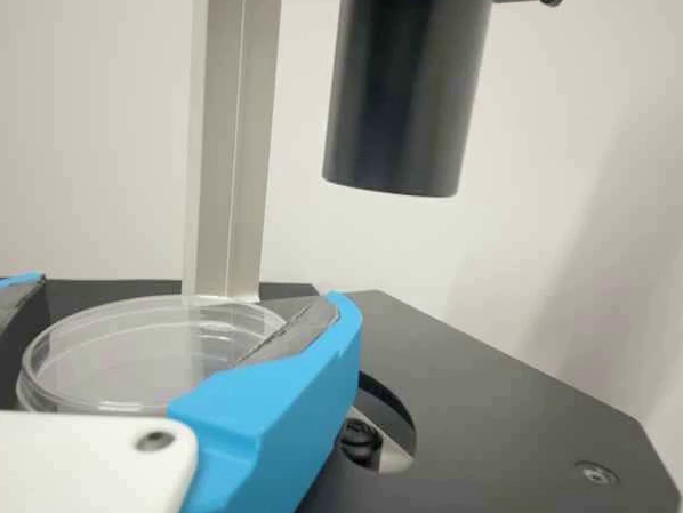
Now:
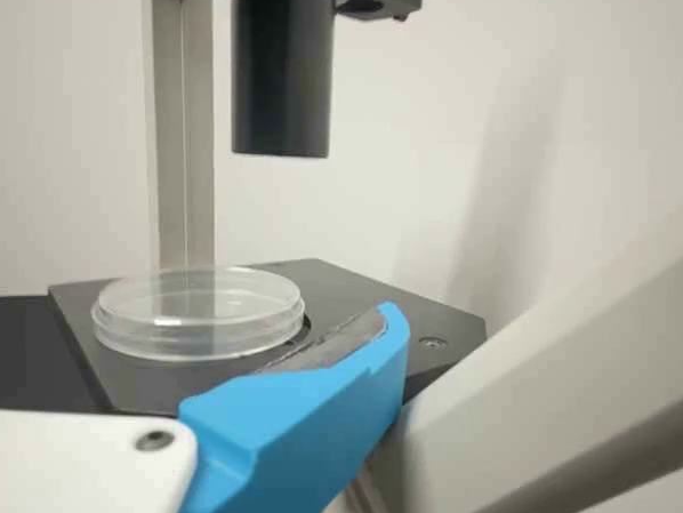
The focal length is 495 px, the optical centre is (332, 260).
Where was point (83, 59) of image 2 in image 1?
out of view
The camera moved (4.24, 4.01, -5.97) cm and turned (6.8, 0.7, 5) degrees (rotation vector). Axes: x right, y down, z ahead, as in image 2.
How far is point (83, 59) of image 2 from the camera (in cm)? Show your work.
In image 1: out of view, so can't triangulate
Estimated depth ≈ 69.1 cm
